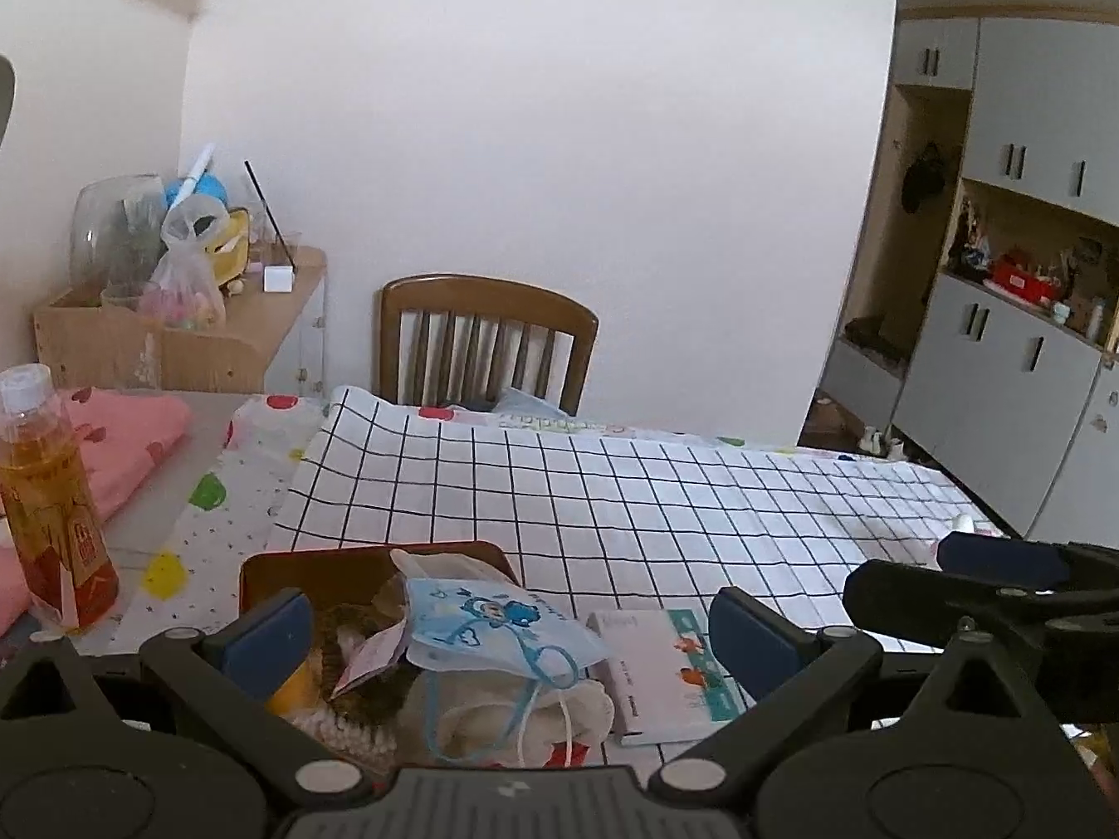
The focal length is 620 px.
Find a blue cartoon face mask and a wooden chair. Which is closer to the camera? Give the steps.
Blue cartoon face mask: at (493, 626), depth ≈ 32.9 cm
Wooden chair: at (485, 340), depth ≈ 134.0 cm
Comparison: 32.9 < 134.0
Closer: blue cartoon face mask
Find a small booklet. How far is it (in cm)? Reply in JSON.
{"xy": [663, 664], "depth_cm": 40.5}
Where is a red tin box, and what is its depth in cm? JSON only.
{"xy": [252, 568], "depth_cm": 38.2}
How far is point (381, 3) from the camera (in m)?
1.01
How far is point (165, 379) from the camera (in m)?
0.70
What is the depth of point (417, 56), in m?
1.08
